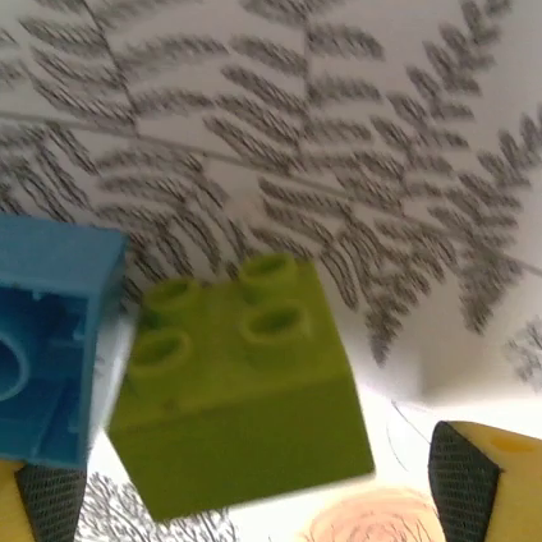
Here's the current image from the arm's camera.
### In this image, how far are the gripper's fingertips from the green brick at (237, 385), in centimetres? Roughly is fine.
That's about 4 centimetres.

